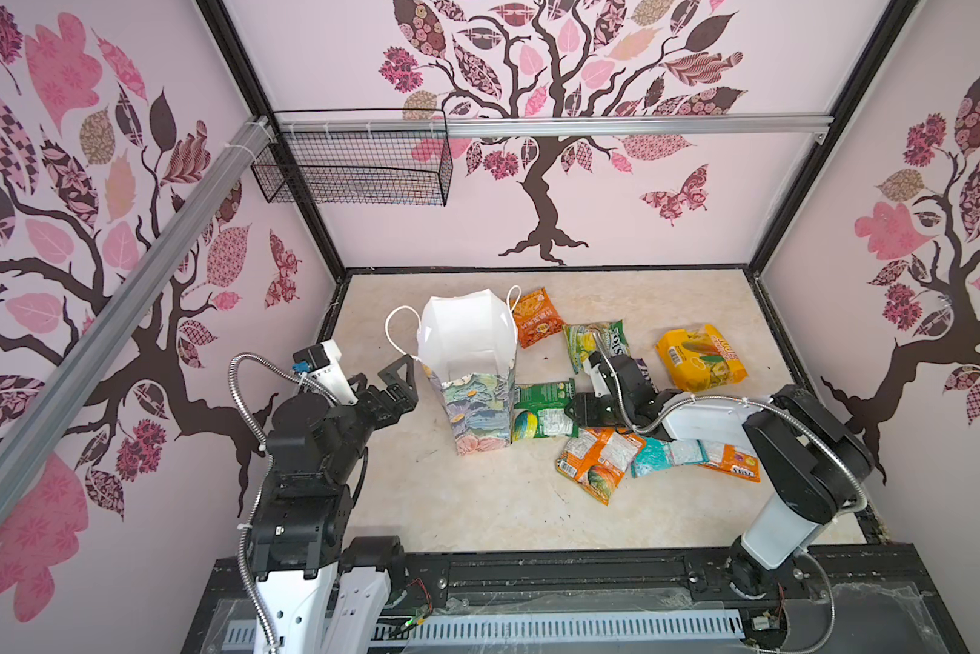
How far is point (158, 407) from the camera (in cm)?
66.4
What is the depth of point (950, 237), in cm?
70.9
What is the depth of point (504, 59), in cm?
85.4
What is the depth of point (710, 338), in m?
1.02
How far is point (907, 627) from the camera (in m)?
0.73
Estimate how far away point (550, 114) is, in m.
0.95
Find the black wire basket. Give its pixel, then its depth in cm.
(386, 167), 81.4 cm
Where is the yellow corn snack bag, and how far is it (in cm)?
(695, 357), 98.6 cm
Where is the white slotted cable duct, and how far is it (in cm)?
(713, 621), 72.2 cm
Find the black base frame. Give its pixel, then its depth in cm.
(877, 599), 74.1 cm
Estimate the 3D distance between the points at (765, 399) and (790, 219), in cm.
77.0
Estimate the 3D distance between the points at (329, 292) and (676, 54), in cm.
103.1
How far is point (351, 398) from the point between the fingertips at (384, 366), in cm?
10.5
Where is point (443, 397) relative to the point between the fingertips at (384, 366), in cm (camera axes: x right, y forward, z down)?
8.0, 4.9, 5.7
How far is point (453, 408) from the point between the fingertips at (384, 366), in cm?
14.7
